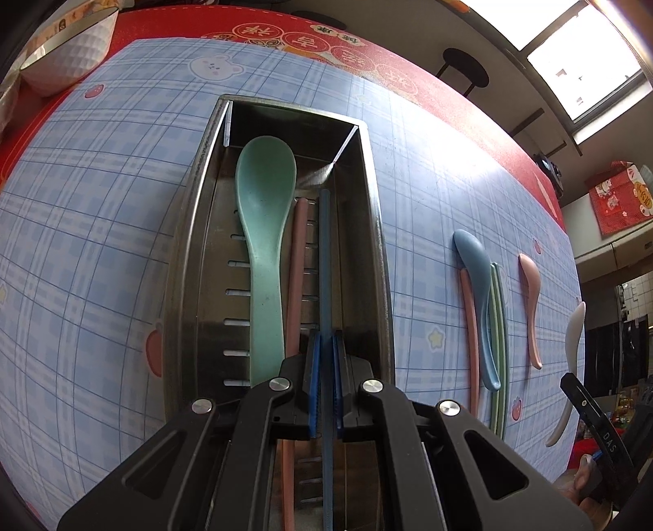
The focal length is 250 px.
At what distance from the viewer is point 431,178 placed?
0.716 feet

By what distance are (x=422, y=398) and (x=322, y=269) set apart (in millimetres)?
112

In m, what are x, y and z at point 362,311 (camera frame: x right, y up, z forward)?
(0.019, -0.020, 0.122)

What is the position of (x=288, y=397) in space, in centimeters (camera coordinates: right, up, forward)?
(-1.1, -3.9, 7.2)

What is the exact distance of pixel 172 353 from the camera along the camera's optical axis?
0.075 metres

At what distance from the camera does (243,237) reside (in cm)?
13.7

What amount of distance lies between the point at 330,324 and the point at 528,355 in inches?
10.09

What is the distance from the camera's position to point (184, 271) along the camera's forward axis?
86mm

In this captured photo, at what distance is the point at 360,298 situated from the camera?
0.407 feet

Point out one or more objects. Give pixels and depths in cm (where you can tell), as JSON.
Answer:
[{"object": "pink chopstick", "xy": [296, 261], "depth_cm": 14.0}, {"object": "green spoon", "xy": [263, 244], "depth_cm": 12.4}, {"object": "white bowl", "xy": [69, 52]}, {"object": "dark blue chopstick", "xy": [324, 254], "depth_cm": 14.9}, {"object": "steel utensil box", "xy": [183, 261], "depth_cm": 8.5}]

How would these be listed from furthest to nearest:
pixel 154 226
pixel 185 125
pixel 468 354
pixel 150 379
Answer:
1. pixel 468 354
2. pixel 185 125
3. pixel 154 226
4. pixel 150 379

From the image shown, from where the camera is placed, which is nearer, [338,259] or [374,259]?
[374,259]

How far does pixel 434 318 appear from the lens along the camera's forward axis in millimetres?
170

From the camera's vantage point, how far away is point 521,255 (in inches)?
9.68

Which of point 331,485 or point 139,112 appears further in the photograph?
point 139,112

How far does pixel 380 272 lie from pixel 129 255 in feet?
0.449

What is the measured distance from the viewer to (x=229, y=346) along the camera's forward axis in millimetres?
118

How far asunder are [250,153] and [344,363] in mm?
122
